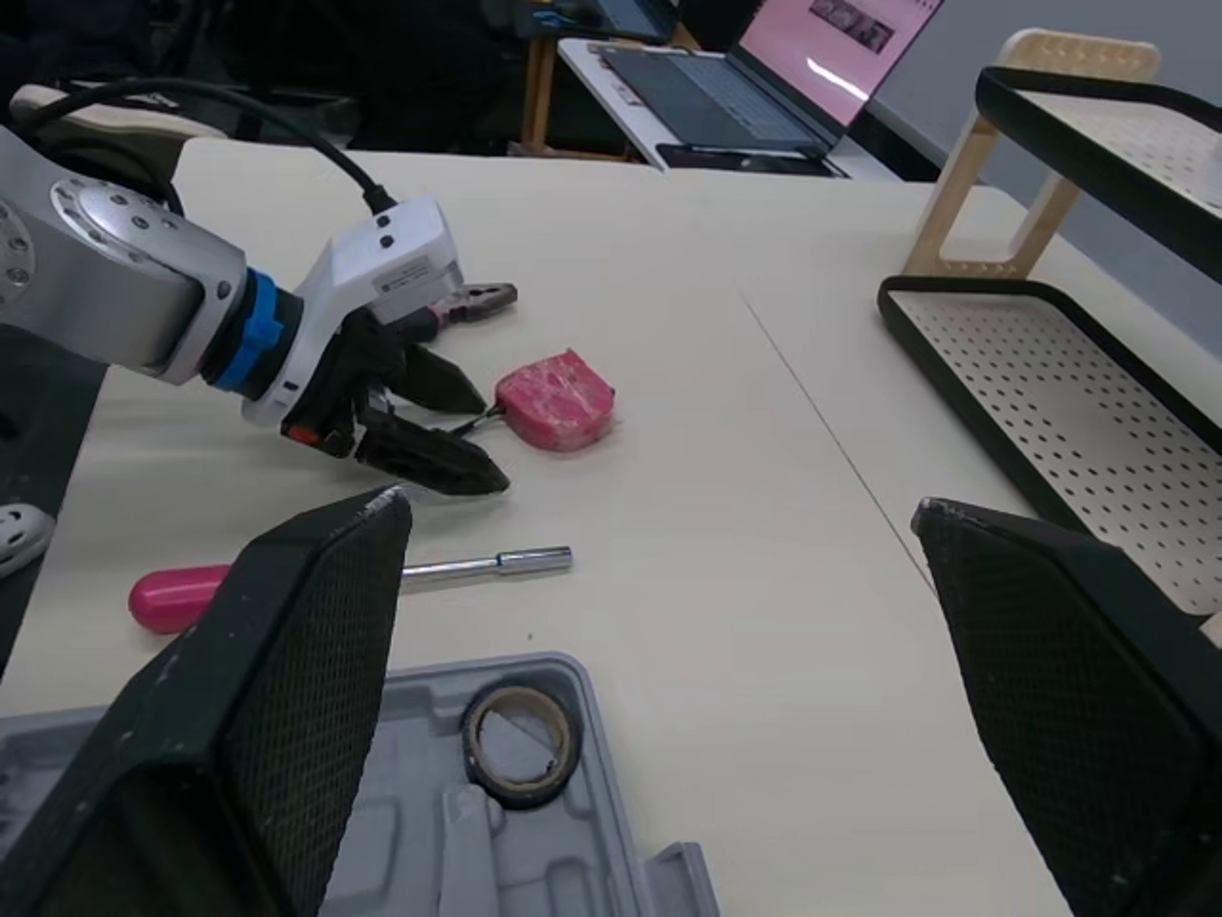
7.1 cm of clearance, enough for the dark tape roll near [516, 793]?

Yes.

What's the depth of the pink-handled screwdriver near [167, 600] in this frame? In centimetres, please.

Roughly 27.7 cm.

